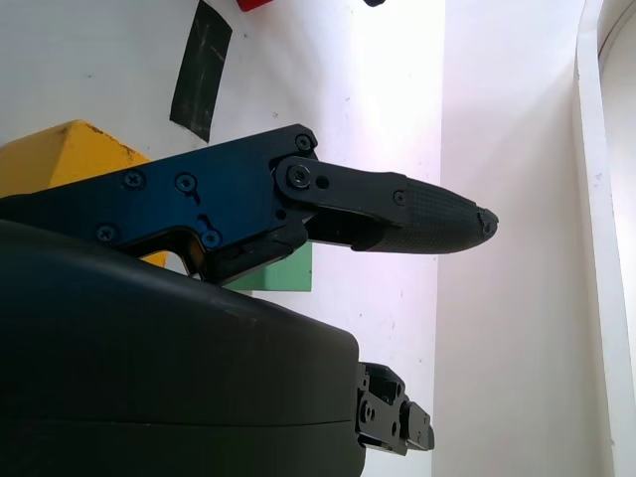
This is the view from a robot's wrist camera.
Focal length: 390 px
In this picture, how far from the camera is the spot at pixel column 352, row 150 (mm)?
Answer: I'd say 412 mm.
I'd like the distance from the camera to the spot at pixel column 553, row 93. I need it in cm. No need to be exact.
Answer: I'd estimate 87 cm.
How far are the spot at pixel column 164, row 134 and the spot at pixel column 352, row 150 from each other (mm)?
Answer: approx 239 mm
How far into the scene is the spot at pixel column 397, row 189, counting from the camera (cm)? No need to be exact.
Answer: About 10 cm from the camera.
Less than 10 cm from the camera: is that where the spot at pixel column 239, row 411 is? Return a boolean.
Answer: true
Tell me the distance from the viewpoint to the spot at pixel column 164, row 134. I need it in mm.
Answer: The depth is 205 mm.
